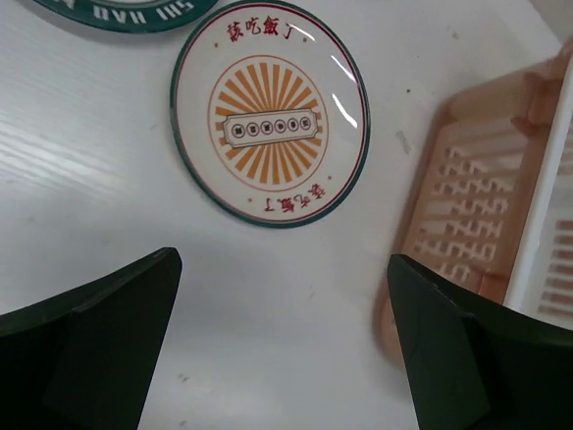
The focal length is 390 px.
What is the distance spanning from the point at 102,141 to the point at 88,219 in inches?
2.31

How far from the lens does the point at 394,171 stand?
1.444ft

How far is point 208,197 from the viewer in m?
0.332

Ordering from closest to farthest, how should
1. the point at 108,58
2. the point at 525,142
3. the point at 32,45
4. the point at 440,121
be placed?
1. the point at 32,45
2. the point at 108,58
3. the point at 525,142
4. the point at 440,121

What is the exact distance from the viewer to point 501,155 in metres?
0.351

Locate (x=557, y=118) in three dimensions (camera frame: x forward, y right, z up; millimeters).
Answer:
(307, 223, 79)

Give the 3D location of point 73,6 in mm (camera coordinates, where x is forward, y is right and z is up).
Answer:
(263, -145, 142)

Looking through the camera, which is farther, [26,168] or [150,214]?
[150,214]

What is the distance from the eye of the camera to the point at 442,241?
1.234ft

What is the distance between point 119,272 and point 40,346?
0.045 m

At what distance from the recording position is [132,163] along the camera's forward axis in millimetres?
301

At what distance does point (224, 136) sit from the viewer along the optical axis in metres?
0.337

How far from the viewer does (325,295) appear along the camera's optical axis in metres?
0.398

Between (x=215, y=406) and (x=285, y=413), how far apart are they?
0.077 meters

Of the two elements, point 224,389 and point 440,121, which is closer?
point 224,389

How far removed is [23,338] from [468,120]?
43.7 cm

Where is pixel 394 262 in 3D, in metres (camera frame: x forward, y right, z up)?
(0.141, 0.040, -0.018)

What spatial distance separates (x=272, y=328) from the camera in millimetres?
369

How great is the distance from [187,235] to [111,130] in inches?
3.95

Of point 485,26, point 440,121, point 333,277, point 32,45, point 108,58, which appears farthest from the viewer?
point 485,26

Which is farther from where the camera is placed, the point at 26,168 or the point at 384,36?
the point at 384,36

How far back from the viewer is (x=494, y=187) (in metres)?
0.346

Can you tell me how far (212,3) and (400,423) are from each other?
49.4 cm
